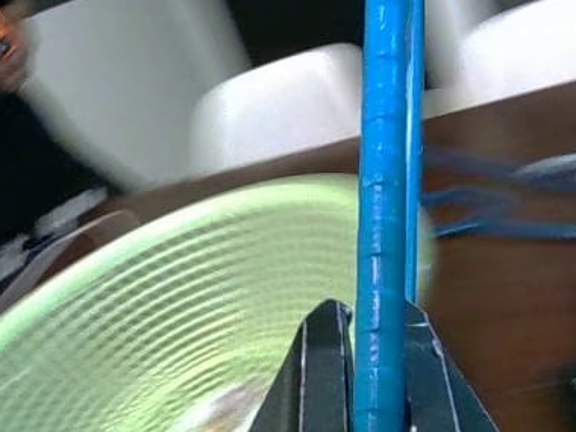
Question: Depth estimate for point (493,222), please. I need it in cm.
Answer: That's 48.1 cm.

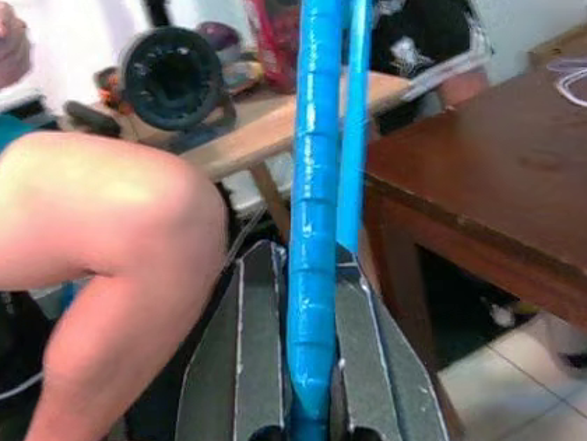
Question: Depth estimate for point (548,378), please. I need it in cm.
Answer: That's 122.6 cm.

